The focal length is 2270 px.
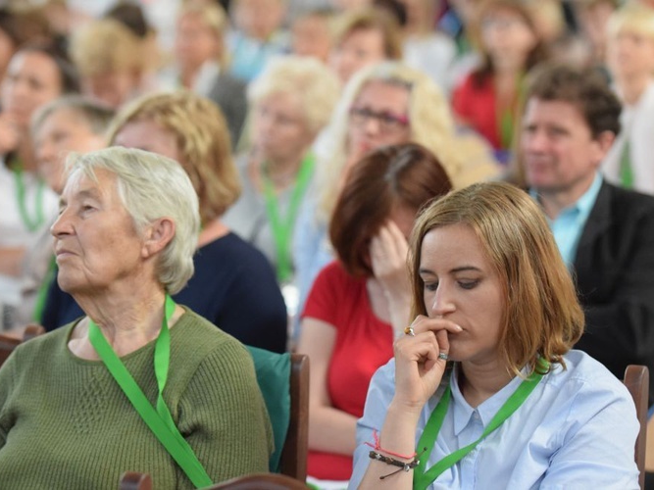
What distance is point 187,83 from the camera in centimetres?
1405

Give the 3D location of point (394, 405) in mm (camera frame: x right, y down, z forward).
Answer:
(114, 269, 3807)

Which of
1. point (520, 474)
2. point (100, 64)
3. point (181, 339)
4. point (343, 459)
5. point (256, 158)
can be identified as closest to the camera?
point (520, 474)

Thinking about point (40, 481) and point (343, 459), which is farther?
point (343, 459)

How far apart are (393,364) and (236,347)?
1.17 feet

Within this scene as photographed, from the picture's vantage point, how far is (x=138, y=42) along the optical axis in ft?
42.9

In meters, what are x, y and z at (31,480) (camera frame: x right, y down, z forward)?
(-0.55, 0.44, 4.19)

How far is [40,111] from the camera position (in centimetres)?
810

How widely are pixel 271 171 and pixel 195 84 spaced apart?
15.5 ft

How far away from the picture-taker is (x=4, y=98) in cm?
998

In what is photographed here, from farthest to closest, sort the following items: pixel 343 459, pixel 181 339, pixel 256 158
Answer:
pixel 256 158 > pixel 343 459 > pixel 181 339

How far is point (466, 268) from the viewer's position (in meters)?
3.80

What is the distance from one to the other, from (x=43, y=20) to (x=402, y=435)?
980 cm

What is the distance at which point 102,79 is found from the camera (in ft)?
40.2

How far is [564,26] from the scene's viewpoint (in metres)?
15.7

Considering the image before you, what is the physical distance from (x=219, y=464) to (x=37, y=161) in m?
4.47

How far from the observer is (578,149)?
6305 millimetres

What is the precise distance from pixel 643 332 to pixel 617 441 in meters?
2.06

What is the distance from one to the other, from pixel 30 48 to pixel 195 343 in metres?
6.37

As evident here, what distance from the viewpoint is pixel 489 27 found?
12.3 metres

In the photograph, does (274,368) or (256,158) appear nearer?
(274,368)

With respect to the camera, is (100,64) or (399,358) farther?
(100,64)

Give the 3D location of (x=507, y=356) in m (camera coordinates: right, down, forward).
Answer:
(0.30, 0.19, 3.81)
